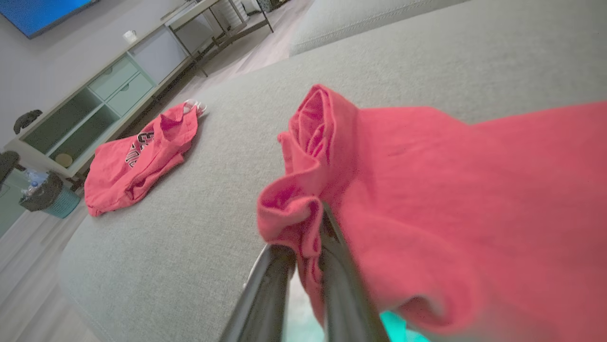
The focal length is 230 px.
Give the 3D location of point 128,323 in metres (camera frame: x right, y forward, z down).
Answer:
(-0.163, 0.212, 0.123)

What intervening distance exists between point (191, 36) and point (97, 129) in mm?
1240

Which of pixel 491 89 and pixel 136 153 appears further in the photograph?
pixel 136 153

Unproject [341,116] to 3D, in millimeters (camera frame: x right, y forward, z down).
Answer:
(18, 110, -35)

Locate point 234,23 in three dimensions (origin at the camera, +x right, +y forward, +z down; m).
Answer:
(-0.840, 2.772, -2.013)

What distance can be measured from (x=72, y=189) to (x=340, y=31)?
2.190 metres

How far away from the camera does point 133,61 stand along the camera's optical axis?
1.831 metres

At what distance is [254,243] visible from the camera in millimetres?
177

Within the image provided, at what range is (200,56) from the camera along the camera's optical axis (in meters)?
2.460

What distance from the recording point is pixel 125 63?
179.9cm

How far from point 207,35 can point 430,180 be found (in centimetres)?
301.9

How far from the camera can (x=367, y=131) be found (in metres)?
0.120

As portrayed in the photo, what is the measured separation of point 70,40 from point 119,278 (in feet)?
8.066

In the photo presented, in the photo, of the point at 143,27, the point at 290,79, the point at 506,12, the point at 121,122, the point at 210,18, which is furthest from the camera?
the point at 210,18

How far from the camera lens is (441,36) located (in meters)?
0.219

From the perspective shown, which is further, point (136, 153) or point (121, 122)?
point (121, 122)

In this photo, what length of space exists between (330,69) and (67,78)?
2.373m

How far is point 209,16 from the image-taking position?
7.957 feet

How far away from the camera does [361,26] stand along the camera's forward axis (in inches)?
18.54

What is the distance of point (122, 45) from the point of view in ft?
6.542

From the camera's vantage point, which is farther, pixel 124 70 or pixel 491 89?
pixel 124 70

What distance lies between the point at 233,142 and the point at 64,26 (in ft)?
8.156

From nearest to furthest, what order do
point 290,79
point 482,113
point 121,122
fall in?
point 482,113, point 290,79, point 121,122
